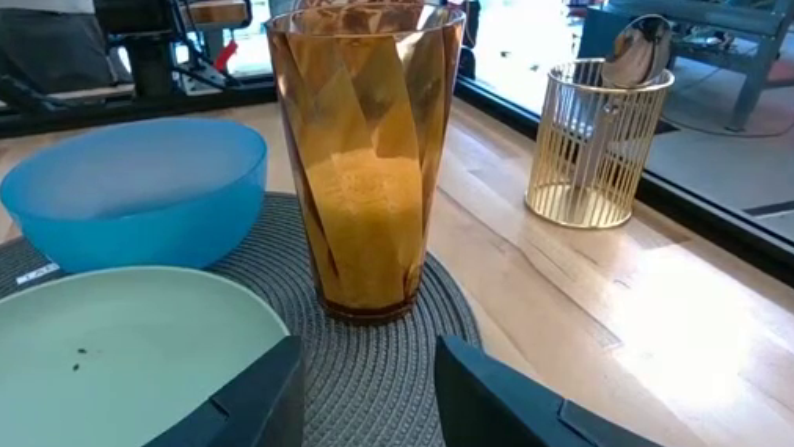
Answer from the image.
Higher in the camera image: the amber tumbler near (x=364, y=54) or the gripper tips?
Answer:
The amber tumbler near (x=364, y=54) is higher in the camera image.
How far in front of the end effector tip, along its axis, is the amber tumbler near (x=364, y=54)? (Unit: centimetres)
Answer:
Along the gripper's pointing direction, the amber tumbler near (x=364, y=54) lies ahead of the fingertips by 12.7 centimetres.
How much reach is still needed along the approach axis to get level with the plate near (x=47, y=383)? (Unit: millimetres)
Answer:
The approach-axis offset between the TCP and the plate near (x=47, y=383) is 133 millimetres.
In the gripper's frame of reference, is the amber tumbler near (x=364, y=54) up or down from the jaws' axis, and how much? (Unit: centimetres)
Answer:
The up/down offset of the amber tumbler near (x=364, y=54) from the tool axis, in the end effector's frame, is 6.9 centimetres up.
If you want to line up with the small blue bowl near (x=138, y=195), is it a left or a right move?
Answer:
Relative to my fingers, the small blue bowl near (x=138, y=195) is on my left.
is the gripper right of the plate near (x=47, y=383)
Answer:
Yep.
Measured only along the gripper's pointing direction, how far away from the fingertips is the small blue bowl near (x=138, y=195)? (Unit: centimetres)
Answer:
The approach-axis offset between the TCP and the small blue bowl near (x=138, y=195) is 32.9 centimetres.
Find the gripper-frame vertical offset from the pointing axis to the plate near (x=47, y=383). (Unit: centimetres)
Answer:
The up/down move of the end effector in its own frame that lines it up with the plate near (x=47, y=383) is 8.8 centimetres down.
